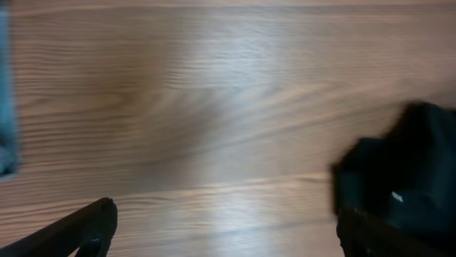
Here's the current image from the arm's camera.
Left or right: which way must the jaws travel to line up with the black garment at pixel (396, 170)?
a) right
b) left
a
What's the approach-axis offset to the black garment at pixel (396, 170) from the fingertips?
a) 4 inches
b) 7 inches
b
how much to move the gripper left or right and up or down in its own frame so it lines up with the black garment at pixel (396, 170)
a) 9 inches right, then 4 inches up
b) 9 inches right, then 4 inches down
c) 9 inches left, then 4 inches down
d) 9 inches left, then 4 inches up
b
